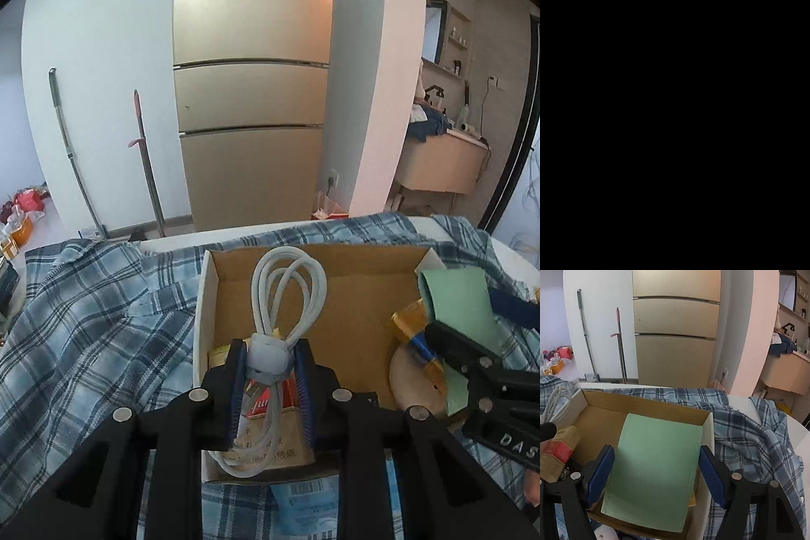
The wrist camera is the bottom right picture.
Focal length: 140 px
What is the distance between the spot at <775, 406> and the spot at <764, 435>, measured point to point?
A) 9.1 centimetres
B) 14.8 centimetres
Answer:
B
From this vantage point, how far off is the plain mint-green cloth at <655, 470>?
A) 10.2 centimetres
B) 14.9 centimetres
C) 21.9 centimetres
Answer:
A
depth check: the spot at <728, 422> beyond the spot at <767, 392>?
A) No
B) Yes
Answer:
A
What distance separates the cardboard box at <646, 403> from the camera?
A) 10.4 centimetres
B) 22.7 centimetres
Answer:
B
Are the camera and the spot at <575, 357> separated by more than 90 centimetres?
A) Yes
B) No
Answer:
A
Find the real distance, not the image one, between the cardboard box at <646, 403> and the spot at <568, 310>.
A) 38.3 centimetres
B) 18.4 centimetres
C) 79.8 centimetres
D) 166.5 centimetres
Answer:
D
